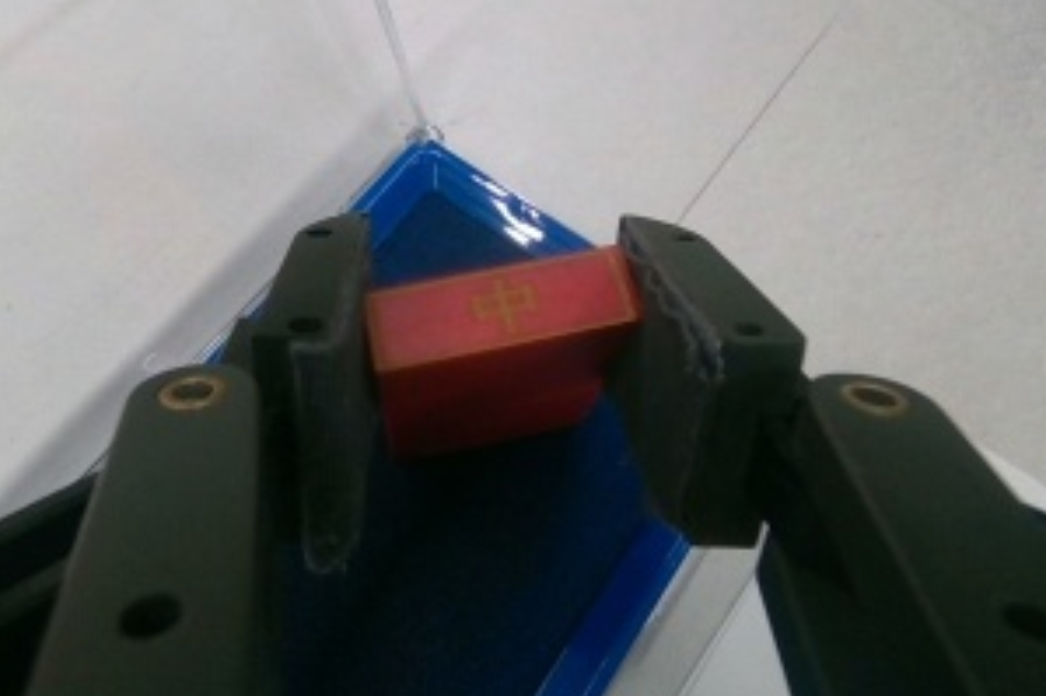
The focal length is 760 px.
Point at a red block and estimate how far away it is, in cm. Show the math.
Pixel: (495, 341)
Edges: (380, 377), (630, 328)
Span in pixels = √((630 − 380)² + (377 − 328)²) = 255 px
True span ≈ 3.4 cm
Distance from the camera = focal length × true span / span in pixels = 760 × 3.4 / 255 = 10.1 cm
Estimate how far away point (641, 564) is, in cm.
12.1
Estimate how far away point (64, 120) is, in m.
0.166
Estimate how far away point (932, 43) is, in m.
0.190
